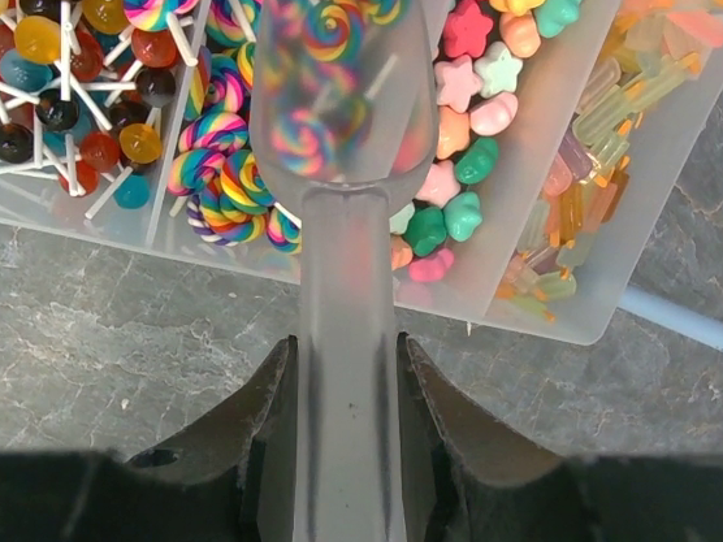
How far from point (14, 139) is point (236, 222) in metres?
0.079

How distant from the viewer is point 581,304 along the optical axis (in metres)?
0.291

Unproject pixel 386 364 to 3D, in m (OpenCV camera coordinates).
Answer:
(0.006, 0.023, 0.136)

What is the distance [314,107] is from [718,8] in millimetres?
206

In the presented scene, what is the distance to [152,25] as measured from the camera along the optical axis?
0.585 ft

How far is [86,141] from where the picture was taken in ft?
0.675

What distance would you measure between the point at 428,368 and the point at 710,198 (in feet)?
1.040

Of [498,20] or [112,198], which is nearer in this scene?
[112,198]

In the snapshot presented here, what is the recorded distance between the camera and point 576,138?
0.264 metres

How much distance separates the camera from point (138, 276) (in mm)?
248

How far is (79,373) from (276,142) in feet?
0.563

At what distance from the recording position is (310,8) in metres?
0.150

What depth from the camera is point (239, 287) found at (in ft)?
0.874

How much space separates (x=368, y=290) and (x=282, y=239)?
97 mm

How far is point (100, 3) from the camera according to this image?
0.180 m

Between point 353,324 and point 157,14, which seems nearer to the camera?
point 353,324

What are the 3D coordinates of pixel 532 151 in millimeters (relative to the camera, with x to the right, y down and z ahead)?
(74, -52, 246)

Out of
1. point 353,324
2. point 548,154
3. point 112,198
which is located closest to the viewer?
point 353,324

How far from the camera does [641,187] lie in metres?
0.275

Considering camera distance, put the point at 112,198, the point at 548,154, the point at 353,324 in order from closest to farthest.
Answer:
the point at 353,324 → the point at 112,198 → the point at 548,154

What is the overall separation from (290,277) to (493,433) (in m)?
0.145

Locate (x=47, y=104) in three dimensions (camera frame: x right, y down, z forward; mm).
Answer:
(-106, -56, 189)

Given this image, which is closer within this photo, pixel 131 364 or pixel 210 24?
pixel 210 24
